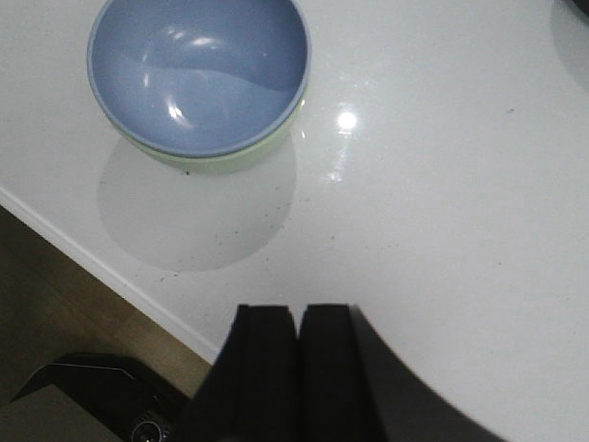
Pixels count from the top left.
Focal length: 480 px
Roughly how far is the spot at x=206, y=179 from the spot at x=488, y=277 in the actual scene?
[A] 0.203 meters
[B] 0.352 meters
A
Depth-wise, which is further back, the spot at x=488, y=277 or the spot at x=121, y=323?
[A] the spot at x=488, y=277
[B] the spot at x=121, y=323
B
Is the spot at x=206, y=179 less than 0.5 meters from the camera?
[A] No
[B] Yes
B
